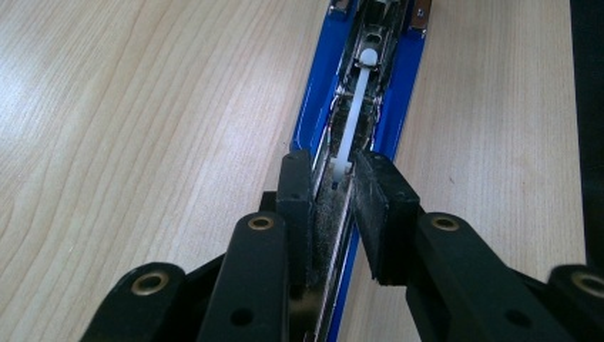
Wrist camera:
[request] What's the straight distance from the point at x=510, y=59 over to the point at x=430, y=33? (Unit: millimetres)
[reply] Just about 48 mm.
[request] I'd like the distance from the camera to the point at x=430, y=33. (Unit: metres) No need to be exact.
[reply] I'd estimate 0.18 m.
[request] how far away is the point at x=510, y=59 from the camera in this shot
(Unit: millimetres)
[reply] Roughly 179 mm.
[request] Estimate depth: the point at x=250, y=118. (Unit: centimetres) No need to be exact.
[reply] It's roughly 16 cm from the lens.
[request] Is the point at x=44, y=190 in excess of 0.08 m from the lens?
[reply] Yes.
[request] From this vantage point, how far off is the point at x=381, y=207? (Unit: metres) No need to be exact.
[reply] Somewhere near 0.07 m.
